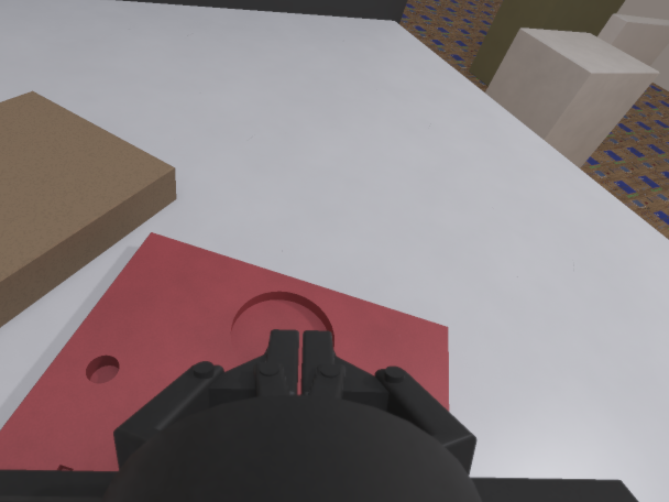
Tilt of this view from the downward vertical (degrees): 45
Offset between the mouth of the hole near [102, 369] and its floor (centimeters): 1.0
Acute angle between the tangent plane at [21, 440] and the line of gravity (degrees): 90
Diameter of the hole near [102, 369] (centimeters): 1.3
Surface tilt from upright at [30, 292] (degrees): 0
